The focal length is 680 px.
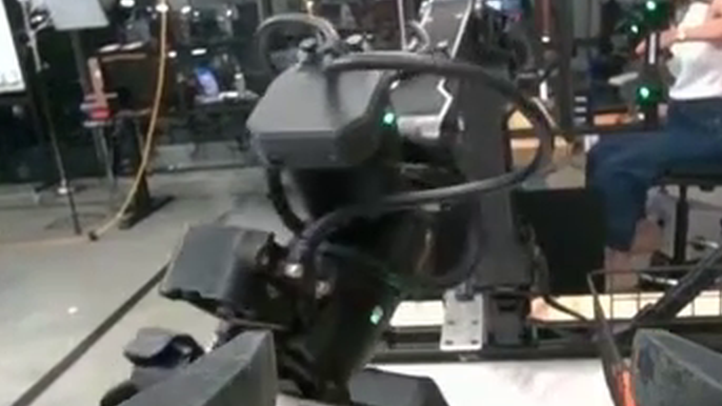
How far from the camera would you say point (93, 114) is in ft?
14.385

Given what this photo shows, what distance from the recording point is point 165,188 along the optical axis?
5.347m

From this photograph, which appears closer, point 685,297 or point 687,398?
point 687,398

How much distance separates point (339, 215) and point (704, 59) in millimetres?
2548

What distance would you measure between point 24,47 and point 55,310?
83.53 inches

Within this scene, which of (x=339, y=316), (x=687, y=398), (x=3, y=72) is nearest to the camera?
(x=687, y=398)

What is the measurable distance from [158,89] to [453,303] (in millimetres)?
3702

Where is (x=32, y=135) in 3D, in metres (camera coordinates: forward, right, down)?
(4.925, -2.311, -0.467)

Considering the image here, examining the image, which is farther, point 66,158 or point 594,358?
point 66,158

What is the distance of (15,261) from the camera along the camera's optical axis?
4.143m

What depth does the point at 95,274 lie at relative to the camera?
3.805m

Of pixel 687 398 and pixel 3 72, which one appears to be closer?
pixel 687 398

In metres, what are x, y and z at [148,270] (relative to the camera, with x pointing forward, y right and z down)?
(3.793, -1.169, 0.377)

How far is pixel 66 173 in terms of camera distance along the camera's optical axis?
492.1 cm

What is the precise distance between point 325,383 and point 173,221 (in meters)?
4.594

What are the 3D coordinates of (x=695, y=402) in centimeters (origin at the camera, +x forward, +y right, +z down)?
(8.4, 4.3, 2.6)

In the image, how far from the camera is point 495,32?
0.531 m

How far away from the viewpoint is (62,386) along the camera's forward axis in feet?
8.550

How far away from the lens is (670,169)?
2.408m

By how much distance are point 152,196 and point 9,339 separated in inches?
90.43

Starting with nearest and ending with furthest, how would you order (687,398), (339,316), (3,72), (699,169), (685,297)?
(687,398) → (339,316) → (685,297) → (699,169) → (3,72)

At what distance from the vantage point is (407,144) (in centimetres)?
31.4

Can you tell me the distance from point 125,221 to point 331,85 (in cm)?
475.3
